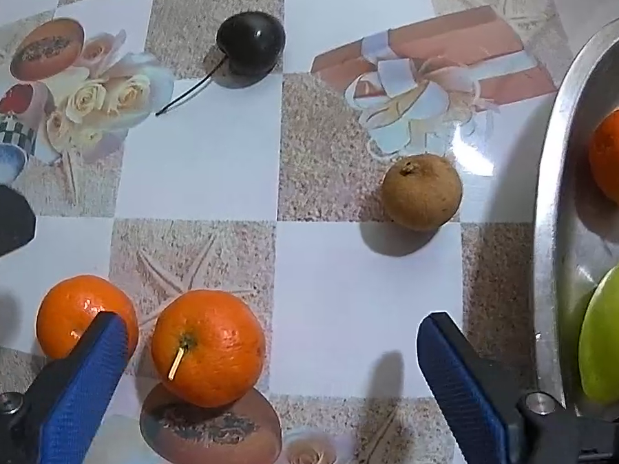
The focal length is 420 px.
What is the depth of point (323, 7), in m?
0.172
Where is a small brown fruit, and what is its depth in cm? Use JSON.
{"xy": [422, 188], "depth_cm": 12.4}
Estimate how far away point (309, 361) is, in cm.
13.8
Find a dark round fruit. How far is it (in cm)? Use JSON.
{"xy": [254, 40], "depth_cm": 15.4}
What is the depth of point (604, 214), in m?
0.130
